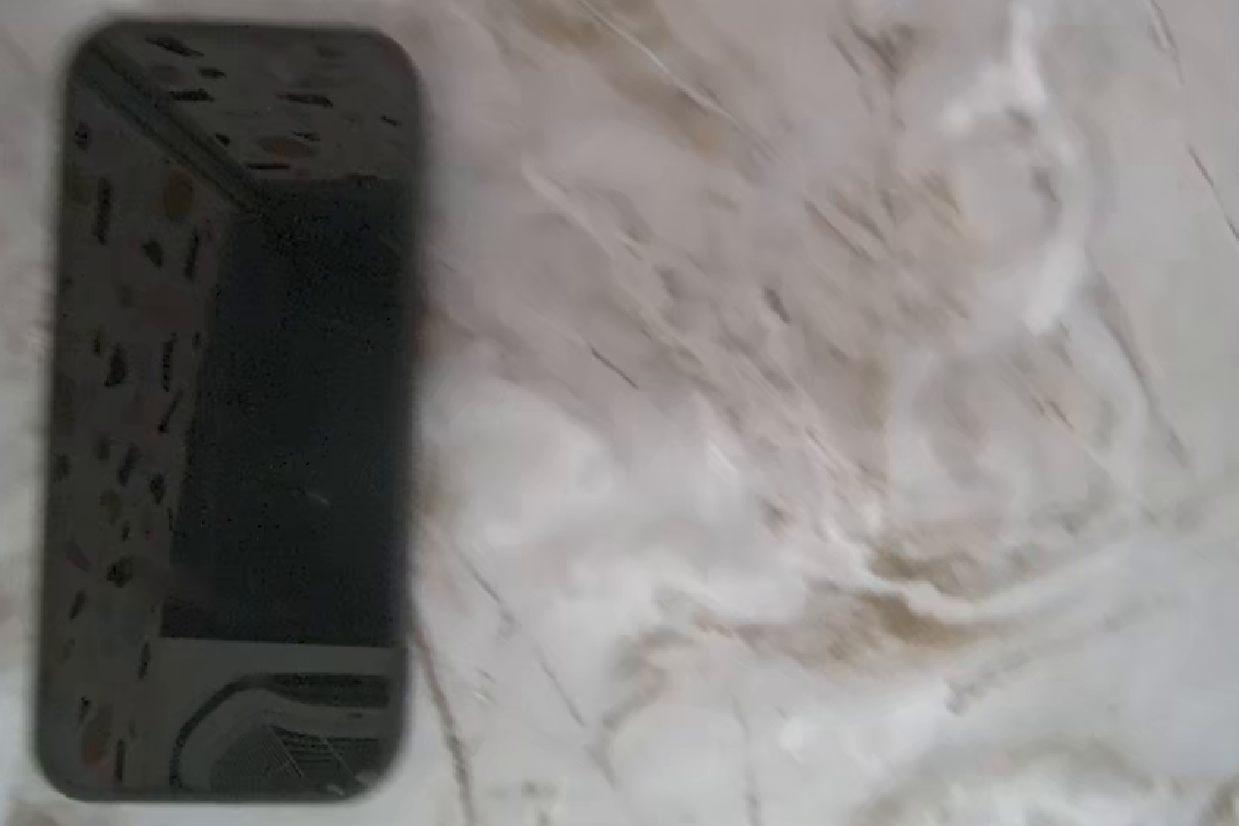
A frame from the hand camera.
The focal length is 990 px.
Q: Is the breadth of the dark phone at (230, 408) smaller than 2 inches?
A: No.
